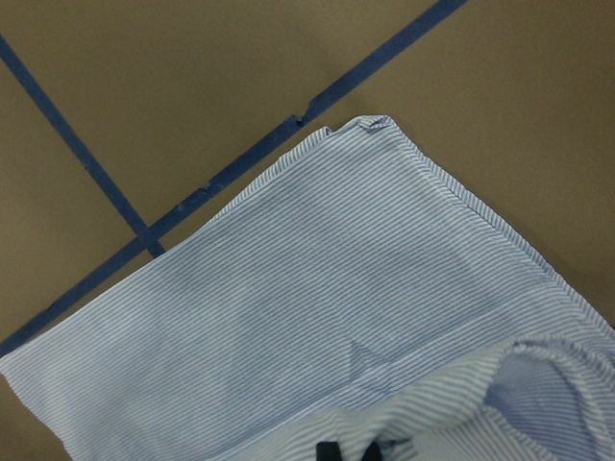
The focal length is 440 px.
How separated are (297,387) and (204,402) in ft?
0.207

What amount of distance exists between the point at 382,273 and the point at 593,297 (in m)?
0.119

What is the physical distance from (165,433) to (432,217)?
22.2 cm

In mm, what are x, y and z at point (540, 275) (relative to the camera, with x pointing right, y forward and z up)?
(128, 245, -25)

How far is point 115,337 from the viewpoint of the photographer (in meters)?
0.289

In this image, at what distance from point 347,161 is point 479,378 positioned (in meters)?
0.131

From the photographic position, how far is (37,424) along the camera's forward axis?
1.032 ft

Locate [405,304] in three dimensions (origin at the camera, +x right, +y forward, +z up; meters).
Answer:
(0.057, 0.262, -0.045)

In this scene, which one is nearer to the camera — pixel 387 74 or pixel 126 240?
pixel 387 74

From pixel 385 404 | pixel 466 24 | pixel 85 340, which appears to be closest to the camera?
pixel 385 404

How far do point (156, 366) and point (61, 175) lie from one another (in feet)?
0.446

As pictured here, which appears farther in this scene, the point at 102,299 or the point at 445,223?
the point at 102,299

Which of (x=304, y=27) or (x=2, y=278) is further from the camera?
(x=2, y=278)

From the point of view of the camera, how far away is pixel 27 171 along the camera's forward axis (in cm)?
28.2

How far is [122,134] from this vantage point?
0.886 ft

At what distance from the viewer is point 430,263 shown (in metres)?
0.255

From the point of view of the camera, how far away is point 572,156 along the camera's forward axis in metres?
0.243

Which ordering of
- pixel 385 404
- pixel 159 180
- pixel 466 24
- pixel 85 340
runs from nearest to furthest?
pixel 385 404 < pixel 466 24 < pixel 159 180 < pixel 85 340

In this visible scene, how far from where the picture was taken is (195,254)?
0.898 feet

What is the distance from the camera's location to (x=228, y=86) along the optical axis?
0.852 feet

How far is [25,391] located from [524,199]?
1.128 ft

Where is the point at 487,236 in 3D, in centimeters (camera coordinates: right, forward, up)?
(10.0, 24.7, -0.4)

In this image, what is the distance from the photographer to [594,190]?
244 millimetres
